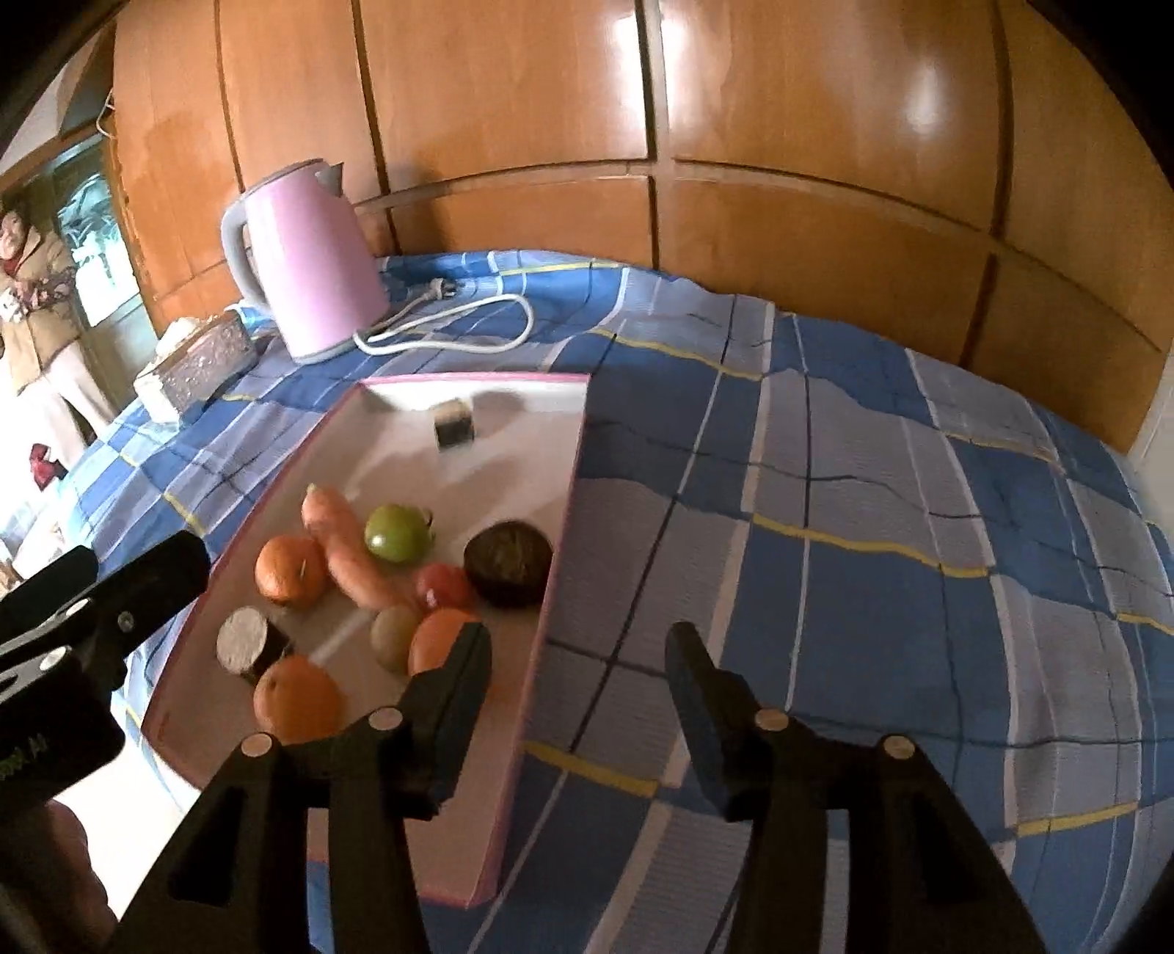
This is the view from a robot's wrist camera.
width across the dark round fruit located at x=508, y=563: 4.0 cm
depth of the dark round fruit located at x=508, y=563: 19.6 cm
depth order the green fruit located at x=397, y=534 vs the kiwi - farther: the green fruit
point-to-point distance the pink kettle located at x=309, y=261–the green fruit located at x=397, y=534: 38.8 cm
